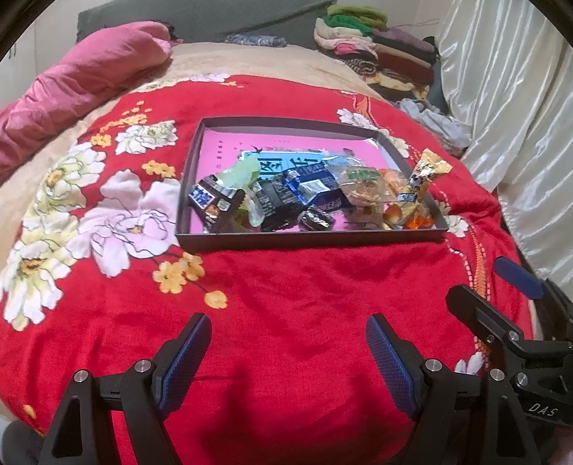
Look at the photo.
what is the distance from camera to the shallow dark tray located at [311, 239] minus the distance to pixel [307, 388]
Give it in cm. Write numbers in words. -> six centimetres
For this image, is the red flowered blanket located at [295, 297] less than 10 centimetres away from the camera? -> no
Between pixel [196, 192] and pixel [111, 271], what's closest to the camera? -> pixel [111, 271]
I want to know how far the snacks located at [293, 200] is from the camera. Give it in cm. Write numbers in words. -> twenty-four centimetres
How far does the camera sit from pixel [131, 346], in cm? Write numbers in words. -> fourteen centimetres
